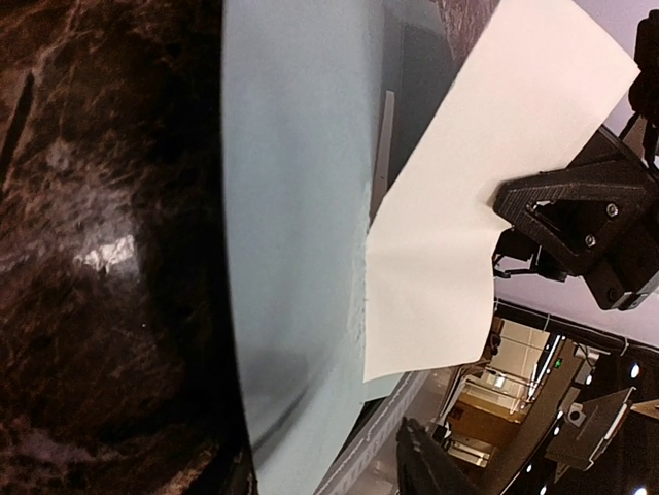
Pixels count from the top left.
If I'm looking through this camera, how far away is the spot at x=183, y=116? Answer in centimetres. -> ~6.4 centimetres
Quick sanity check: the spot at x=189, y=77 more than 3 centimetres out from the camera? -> Yes
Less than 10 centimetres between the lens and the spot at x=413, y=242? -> No
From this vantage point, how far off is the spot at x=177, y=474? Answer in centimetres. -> ~8.5 centimetres
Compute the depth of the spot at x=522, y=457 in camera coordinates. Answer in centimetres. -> ~365.9 centimetres
